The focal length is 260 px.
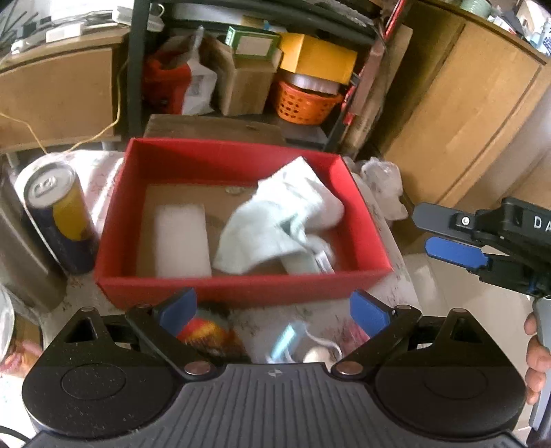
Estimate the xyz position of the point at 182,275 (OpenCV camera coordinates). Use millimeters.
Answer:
(-90, 41, 235)

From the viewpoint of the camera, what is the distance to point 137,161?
278 millimetres

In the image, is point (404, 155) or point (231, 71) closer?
point (231, 71)

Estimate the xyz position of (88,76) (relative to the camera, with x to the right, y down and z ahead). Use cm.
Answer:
(-41.5, -34.8, 37.9)

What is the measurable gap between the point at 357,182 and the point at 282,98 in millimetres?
431

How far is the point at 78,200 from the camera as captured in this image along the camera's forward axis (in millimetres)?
164

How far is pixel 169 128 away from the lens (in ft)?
1.37

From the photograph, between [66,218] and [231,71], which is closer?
[66,218]

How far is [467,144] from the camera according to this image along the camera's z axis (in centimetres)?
51.3

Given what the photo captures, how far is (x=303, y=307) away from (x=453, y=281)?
2.681ft

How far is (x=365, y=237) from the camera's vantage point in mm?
296

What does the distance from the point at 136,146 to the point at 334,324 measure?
314 millimetres

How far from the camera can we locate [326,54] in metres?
0.55

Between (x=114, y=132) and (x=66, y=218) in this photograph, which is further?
(x=114, y=132)

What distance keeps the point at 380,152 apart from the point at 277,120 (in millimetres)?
394

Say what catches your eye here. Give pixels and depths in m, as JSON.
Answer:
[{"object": "open box", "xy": [241, 286], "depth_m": 0.205}, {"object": "white foam block", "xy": [180, 241], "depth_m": 0.256}, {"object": "pale crumpled towel", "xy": [279, 220], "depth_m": 0.258}]

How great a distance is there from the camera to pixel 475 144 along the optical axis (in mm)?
489

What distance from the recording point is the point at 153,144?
0.27 meters
